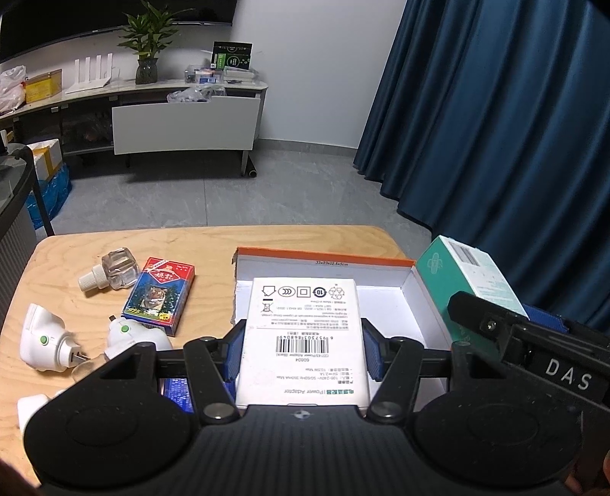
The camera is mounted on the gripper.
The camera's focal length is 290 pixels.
Could you check which is nearer to the camera, the table at pixel column 69, row 267 or the spot at column 500, row 148? Answer in JSON. Answer: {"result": "table at pixel column 69, row 267"}
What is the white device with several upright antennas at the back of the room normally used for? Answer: Providing Wi-Fi internet
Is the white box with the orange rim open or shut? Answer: Open
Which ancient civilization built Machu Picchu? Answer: The Inca
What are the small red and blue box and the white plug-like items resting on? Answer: They are resting on a light wooden tabletop.
